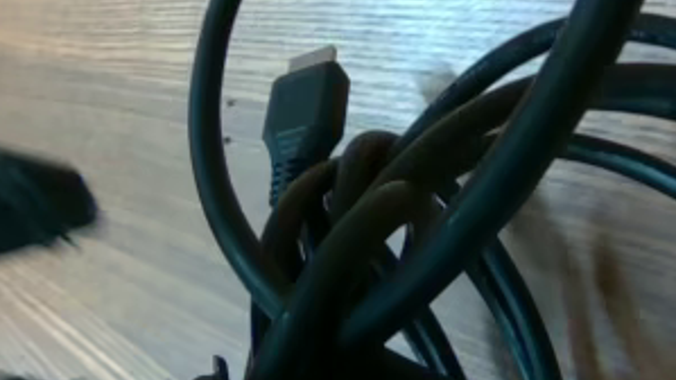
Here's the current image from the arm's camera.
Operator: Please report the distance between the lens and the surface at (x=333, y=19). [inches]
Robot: 9.3
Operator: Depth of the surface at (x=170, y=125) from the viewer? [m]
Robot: 0.304
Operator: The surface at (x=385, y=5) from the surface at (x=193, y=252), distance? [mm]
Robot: 132
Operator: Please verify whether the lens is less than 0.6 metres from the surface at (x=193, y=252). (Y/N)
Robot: Y
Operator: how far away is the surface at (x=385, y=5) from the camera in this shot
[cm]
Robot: 22.2
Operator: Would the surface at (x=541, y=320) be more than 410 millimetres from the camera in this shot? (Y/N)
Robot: N
